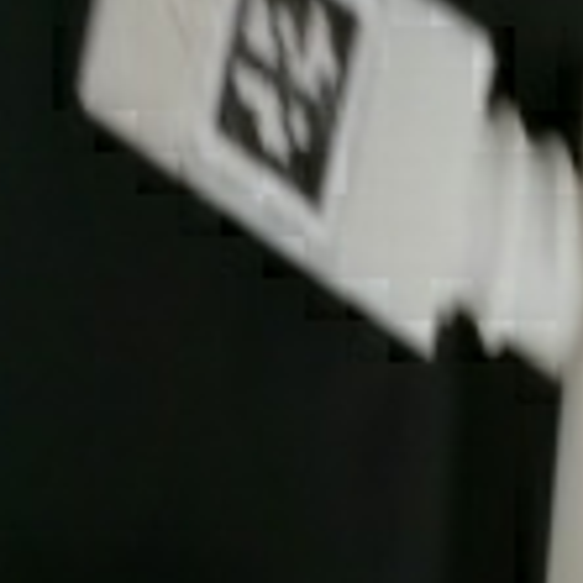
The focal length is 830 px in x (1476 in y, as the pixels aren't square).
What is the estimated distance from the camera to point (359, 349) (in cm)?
16.9

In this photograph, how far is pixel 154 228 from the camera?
17.1cm

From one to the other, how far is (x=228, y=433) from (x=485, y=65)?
69mm

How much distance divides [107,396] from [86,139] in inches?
1.17

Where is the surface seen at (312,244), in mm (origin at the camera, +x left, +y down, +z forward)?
(-4, -4, 140)

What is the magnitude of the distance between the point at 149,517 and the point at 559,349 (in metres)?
0.085

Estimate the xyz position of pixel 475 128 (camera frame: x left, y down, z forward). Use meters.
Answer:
(-0.030, -0.015, 0.136)

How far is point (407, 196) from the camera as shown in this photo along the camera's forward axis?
5.44 inches

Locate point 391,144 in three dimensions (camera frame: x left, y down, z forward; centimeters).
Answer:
(-1.7, -1.4, 13.8)

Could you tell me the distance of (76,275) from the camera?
0.173 meters

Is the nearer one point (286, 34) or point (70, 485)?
point (286, 34)

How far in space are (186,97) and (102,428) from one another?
0.053 m

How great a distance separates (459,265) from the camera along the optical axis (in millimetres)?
142

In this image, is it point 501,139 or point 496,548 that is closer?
point 501,139

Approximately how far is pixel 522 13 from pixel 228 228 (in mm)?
63

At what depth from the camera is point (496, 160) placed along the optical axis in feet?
0.465

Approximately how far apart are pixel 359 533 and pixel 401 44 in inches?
2.45

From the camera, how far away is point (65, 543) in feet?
0.579

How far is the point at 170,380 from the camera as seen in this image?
17.3 centimetres

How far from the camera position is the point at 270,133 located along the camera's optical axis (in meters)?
0.139

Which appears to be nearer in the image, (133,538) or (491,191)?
(491,191)
